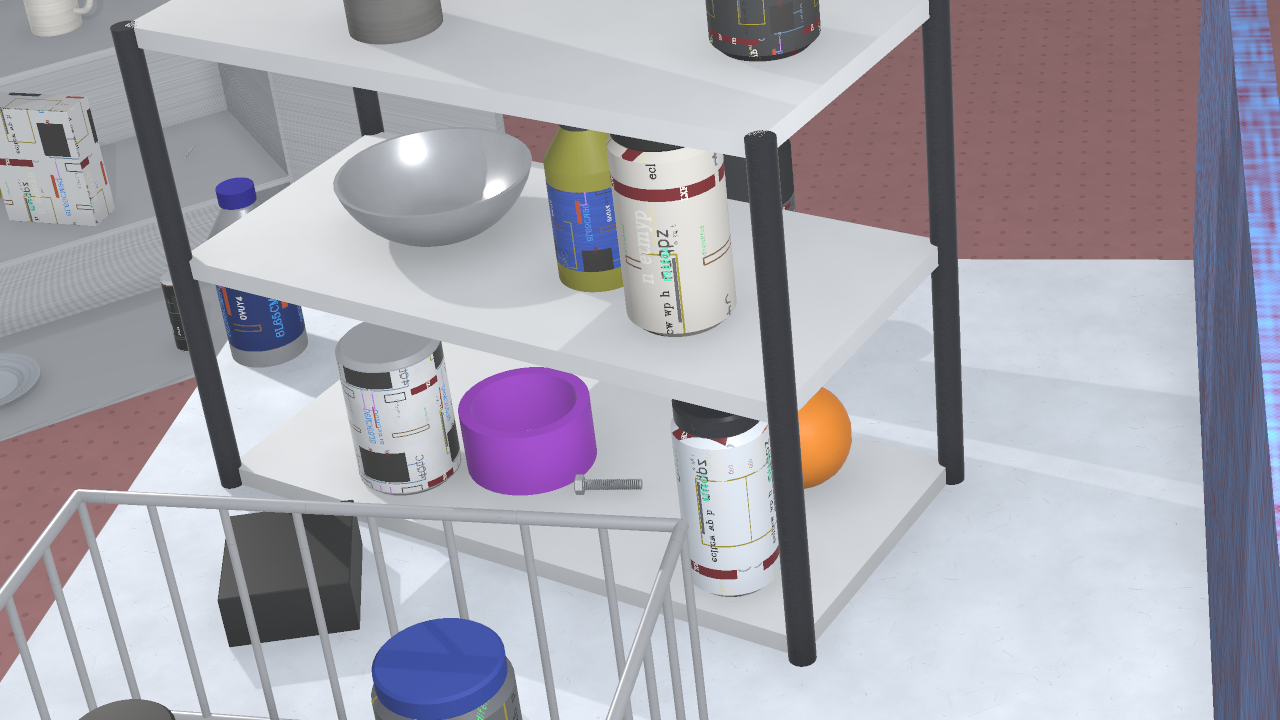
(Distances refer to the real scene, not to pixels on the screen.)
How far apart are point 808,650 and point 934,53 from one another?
0.38m

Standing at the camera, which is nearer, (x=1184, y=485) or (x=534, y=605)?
(x=534, y=605)

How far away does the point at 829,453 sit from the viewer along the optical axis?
1473 millimetres

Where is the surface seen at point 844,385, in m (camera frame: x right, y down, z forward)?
(0.153, 0.019, 1.644)

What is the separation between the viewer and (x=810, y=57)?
1275 mm

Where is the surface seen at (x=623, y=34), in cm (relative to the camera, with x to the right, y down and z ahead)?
(-1.0, -19.8, 133.2)

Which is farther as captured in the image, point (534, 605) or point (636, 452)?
point (636, 452)

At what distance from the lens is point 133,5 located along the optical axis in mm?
3413

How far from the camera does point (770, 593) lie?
4.636 ft

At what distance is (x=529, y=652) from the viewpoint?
4.624 feet

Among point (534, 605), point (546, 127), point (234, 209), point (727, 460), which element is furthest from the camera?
point (546, 127)

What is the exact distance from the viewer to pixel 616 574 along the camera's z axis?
56.98 inches

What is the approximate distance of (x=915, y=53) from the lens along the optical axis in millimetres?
4380

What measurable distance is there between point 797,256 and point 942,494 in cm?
20.8

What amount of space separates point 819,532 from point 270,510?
388 mm

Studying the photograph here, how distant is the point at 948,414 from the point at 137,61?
590mm

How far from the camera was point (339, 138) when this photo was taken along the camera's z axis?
339.1 cm
